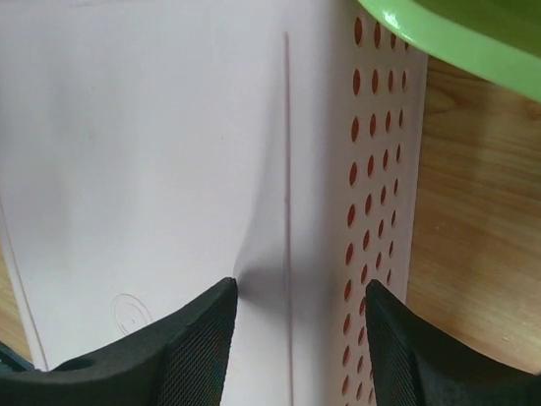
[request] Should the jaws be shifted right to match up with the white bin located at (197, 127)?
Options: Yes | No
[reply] No
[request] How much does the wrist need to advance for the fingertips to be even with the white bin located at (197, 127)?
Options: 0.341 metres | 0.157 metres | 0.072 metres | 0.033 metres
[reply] 0.033 metres
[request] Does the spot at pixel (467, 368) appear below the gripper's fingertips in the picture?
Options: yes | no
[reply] yes
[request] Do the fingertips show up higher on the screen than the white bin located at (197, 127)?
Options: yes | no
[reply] no
